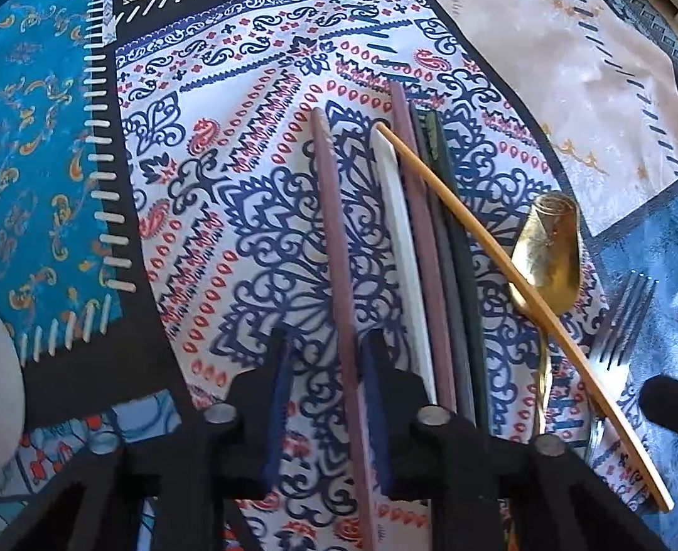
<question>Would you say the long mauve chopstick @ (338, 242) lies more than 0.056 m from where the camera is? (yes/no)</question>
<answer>Yes</answer>
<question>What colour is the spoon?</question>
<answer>The spoon is gold.</answer>
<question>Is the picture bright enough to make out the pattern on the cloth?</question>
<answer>Yes, the light is good enough to see the cloth's pattern clearly.</answer>
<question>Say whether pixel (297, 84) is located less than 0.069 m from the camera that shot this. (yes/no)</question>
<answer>No</answer>
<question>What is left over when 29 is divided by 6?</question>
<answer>The remainder is 5.</answer>
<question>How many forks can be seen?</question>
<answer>There is one fork.</answer>
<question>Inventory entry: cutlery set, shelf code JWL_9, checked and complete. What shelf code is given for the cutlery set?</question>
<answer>JWL_9</answer>
